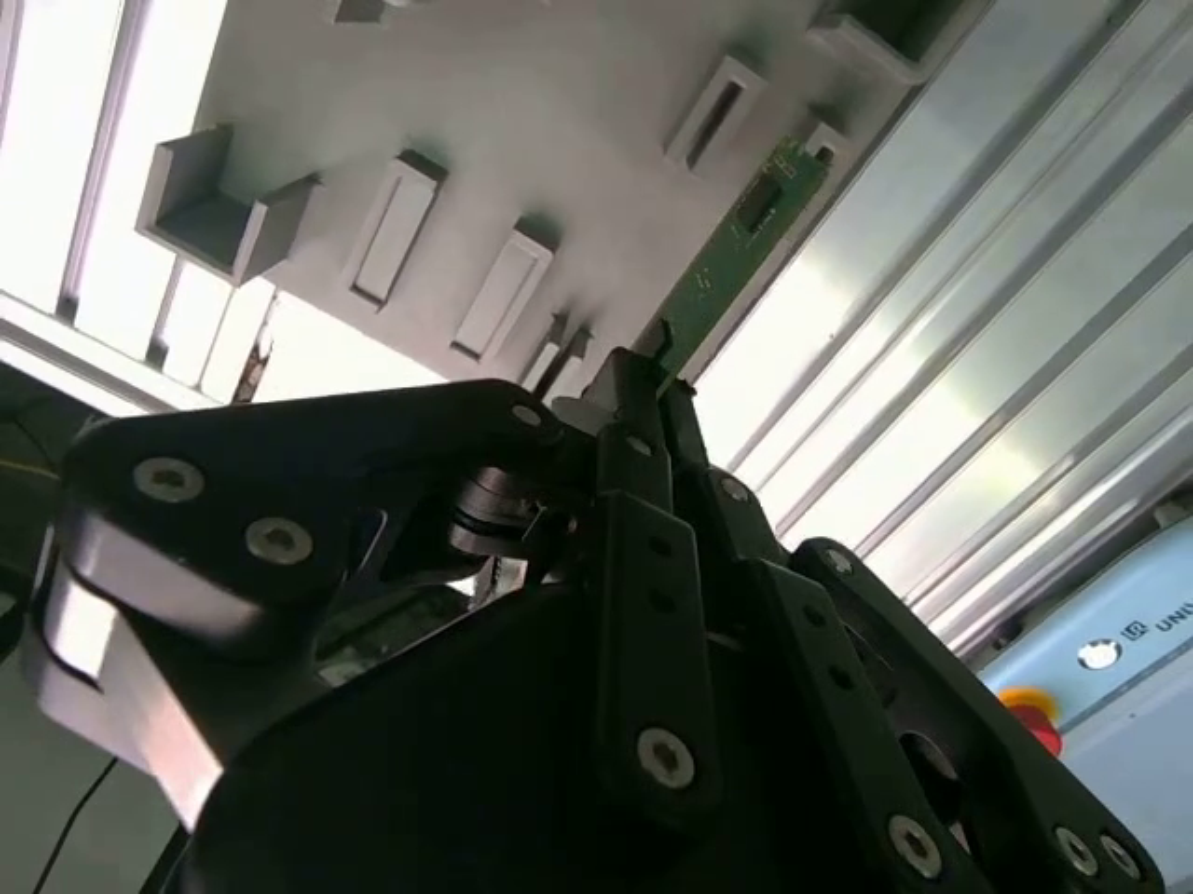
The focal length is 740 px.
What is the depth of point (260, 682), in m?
0.071
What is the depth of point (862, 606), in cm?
11.4
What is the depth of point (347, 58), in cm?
24.8
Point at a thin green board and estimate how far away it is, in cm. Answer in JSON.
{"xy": [789, 177], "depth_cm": 15.6}
